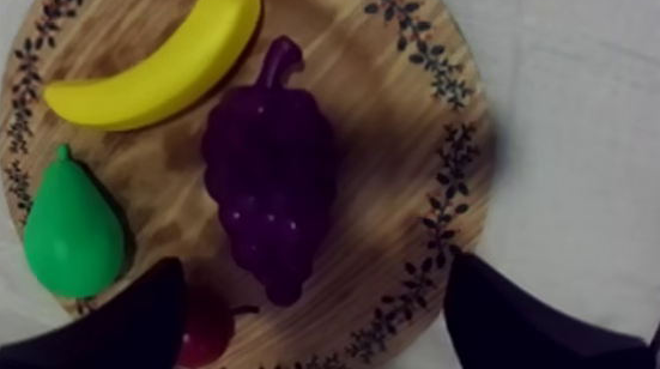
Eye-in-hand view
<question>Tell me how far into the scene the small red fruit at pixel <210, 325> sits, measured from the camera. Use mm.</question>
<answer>259 mm</answer>
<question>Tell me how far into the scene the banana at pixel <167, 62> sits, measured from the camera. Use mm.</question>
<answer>221 mm</answer>
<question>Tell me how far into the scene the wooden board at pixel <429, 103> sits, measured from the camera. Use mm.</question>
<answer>241 mm</answer>
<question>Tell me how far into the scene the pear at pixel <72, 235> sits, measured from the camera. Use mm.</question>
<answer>231 mm</answer>
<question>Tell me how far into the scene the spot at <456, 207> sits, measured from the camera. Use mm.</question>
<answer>251 mm</answer>
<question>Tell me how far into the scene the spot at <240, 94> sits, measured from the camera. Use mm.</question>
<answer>215 mm</answer>
